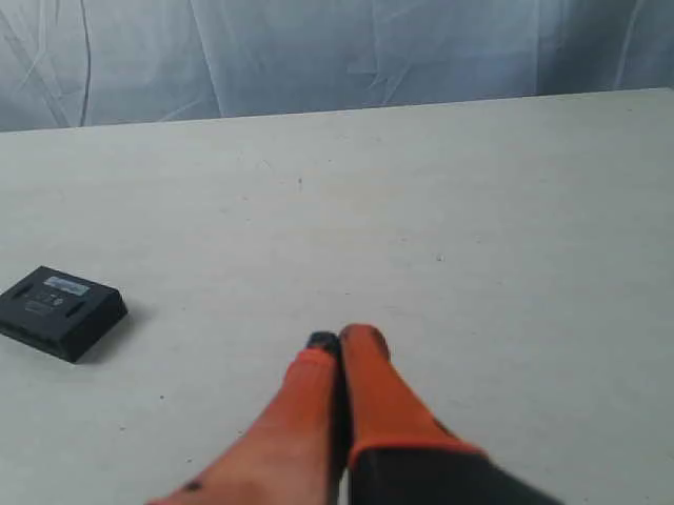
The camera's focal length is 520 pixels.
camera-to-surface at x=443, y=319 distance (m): 0.36
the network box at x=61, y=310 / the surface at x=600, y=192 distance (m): 0.45
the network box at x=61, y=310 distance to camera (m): 0.36
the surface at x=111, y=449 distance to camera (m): 0.30
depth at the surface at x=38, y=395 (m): 0.34
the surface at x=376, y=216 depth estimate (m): 0.47
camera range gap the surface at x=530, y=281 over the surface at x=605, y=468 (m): 0.11
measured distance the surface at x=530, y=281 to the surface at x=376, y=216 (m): 0.15
